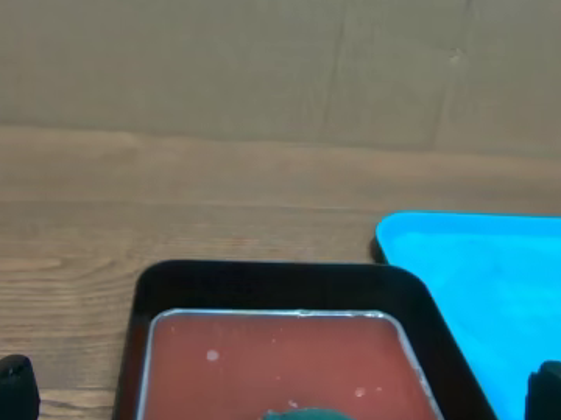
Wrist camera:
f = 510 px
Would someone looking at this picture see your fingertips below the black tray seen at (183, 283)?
yes
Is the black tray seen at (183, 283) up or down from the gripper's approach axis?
down
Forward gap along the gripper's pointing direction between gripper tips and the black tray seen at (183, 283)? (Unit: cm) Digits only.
20.6
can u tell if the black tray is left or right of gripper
left
